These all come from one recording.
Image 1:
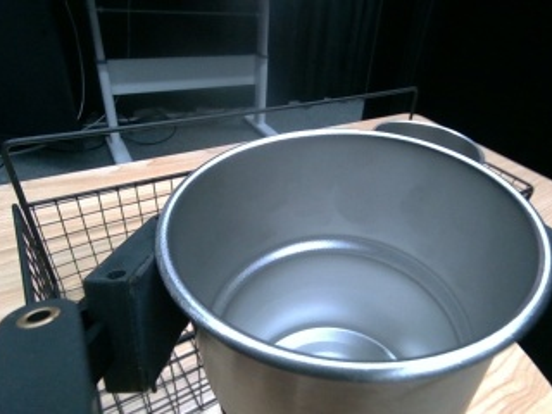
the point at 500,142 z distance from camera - 111 centimeters
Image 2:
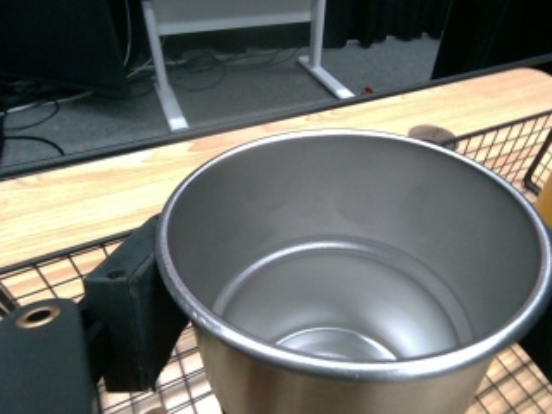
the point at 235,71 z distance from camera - 182 centimeters
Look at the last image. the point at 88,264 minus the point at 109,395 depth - 6 centimeters
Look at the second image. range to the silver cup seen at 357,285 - 13 centimeters
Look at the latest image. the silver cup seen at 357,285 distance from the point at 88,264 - 19 centimeters
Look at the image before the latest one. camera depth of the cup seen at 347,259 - 12 centimeters
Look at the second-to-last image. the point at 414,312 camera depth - 11 centimeters
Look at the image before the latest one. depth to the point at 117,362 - 7 centimeters
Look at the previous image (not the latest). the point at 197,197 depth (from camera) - 9 centimeters
